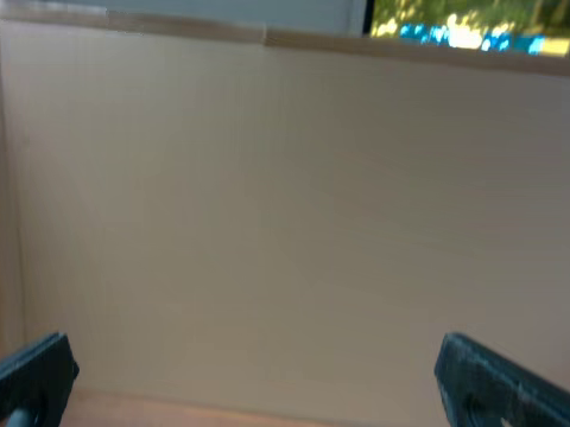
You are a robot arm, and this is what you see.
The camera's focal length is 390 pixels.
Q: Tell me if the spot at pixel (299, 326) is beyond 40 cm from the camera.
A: Yep.
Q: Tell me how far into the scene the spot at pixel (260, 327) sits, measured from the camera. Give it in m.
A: 0.77 m.
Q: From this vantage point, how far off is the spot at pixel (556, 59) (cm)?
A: 62 cm.
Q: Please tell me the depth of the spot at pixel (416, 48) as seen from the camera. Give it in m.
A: 0.61 m.
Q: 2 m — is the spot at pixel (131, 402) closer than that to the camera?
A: Yep.
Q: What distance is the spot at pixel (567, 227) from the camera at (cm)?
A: 70 cm.
